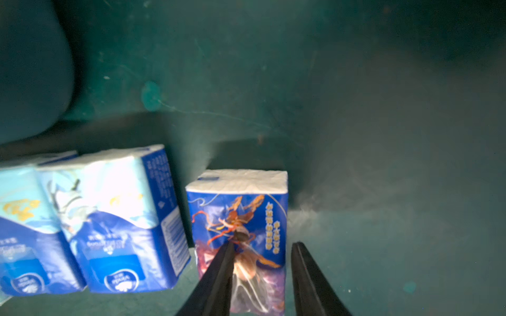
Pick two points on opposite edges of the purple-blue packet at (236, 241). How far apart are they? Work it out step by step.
Actual size ≈ 4.6 cm
Endpoints: (193, 240), (285, 243)
Size in the image = √((285 − 193)² + (243 − 240)²) = 92 px
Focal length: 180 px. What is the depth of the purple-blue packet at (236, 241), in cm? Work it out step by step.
Depth = focal length × actual size ÷ size in the image = 180 × 4.6 ÷ 92 = 9.0 cm
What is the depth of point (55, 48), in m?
0.080
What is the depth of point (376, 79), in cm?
9.6
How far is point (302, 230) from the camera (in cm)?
11.9
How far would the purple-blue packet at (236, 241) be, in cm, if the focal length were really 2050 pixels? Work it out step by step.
Depth = focal length × actual size ÷ size in the image = 2050 × 4.6 ÷ 92 = 102.5 cm
